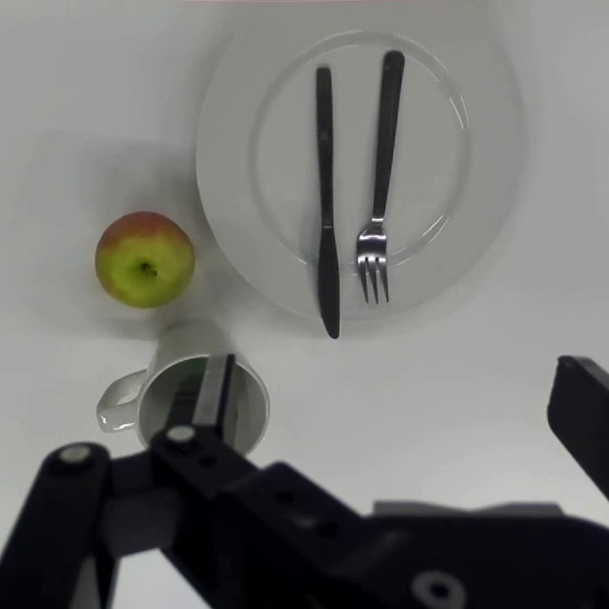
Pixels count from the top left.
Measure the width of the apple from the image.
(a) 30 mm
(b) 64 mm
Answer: (b)
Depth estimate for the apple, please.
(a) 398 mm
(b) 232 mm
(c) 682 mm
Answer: (a)
